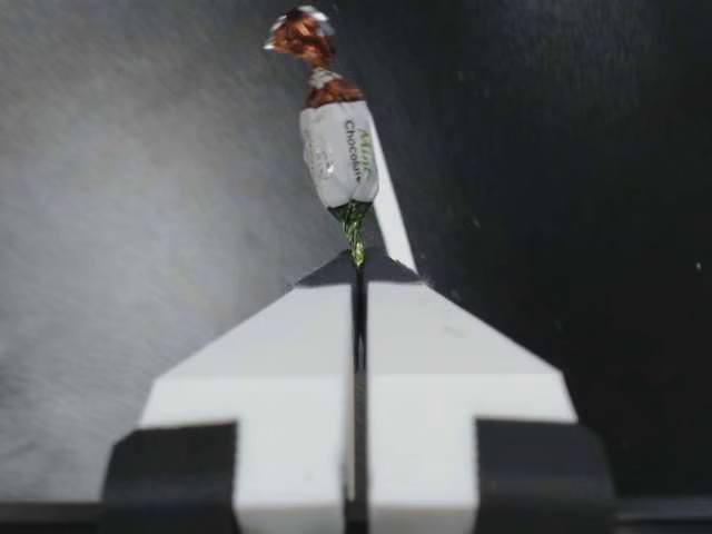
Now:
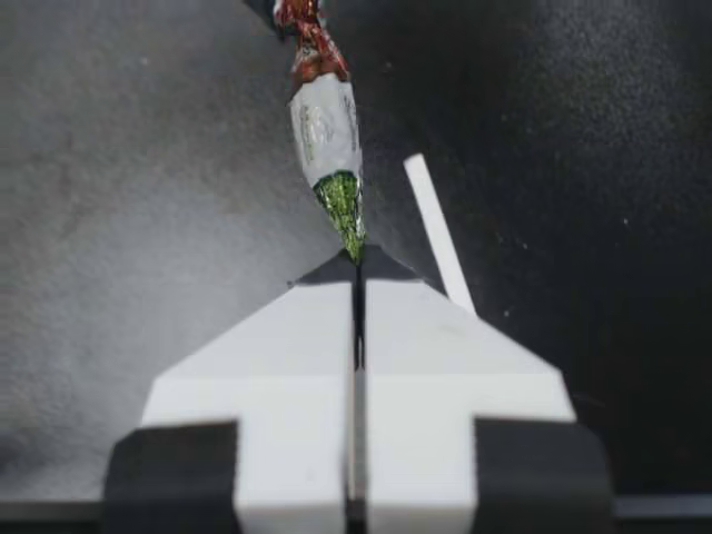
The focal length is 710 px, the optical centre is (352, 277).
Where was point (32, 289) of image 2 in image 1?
out of view
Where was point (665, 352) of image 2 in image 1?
[612, 339]
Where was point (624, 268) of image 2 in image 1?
[577, 252]
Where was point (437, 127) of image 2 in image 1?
[389, 87]
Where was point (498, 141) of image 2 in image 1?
[454, 107]
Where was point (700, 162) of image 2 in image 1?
[662, 144]
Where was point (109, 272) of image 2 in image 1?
[24, 228]
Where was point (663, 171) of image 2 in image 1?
[624, 151]
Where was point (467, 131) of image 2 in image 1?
[421, 94]
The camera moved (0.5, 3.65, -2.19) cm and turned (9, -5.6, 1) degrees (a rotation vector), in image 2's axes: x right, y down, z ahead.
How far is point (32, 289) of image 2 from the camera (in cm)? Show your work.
In image 1: out of view, so can't triangulate
Estimated depth ≈ 39.2 cm
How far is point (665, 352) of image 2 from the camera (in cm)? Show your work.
In image 1: (612, 339)
Lens distortion: small
With the camera's turn undone = (612, 339) rotated by (-9, 5.6, -1) degrees = (705, 454)
Parallax in y = 454 − 352 = 102 px
Pixels from centre = 454 − 277 = 177 px
Depth = (focal length × move down − pixels from centre × move ahead) ÷ parallax = (710 × 3.65 − 177 × (-2.19)) ÷ 102 = (2591.5 − (-387.63)) ÷ 102 = 2979.13 ÷ 102 = 29.2 cm
